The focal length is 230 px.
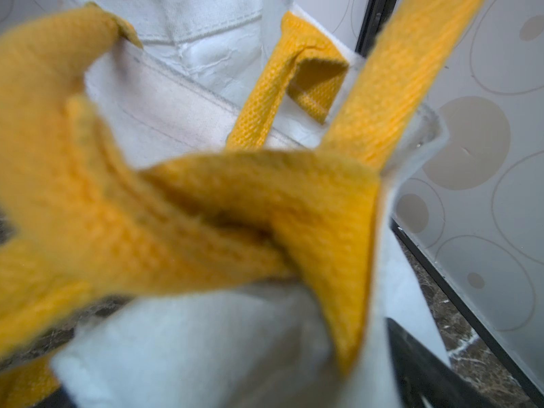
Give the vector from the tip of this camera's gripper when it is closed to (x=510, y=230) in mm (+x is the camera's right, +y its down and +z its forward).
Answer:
(261, -23, 160)

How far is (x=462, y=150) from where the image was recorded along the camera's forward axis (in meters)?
0.293

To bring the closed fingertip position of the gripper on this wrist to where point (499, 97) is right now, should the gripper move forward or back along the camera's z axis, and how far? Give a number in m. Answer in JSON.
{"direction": "forward", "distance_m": 0.159}

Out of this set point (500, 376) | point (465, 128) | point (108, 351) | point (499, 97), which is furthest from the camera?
point (465, 128)

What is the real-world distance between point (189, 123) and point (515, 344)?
38.6 centimetres

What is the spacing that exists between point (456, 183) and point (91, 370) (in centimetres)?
38.2

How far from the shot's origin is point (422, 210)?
35.5 centimetres

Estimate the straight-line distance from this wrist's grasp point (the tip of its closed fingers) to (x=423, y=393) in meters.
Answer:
0.055

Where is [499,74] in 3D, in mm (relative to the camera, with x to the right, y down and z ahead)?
(242, -130, 251)

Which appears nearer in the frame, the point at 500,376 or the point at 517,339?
the point at 500,376

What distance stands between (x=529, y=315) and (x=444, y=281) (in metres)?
0.081

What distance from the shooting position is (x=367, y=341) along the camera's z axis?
69mm

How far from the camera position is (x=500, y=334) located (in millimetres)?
271

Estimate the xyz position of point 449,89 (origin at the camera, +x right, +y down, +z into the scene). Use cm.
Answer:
(22.8, -13.7, 30.1)

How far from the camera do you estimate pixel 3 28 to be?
28.1cm

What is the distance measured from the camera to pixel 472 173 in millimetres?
285

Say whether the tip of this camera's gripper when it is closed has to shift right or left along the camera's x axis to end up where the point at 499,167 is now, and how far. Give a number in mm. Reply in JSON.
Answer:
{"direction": "right", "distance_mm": 253}

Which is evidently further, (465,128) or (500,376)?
(465,128)

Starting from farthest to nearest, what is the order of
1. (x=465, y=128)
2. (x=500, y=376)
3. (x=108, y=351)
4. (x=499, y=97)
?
1. (x=465, y=128)
2. (x=499, y=97)
3. (x=500, y=376)
4. (x=108, y=351)

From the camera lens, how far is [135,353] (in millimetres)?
63

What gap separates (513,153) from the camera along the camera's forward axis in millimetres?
246

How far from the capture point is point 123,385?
0.201ft

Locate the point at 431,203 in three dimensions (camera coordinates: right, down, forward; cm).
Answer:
(23.1, 0.0, 33.9)

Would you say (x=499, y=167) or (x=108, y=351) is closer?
(x=108, y=351)

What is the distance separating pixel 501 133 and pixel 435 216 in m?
0.120

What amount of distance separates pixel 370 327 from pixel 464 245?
0.316 metres
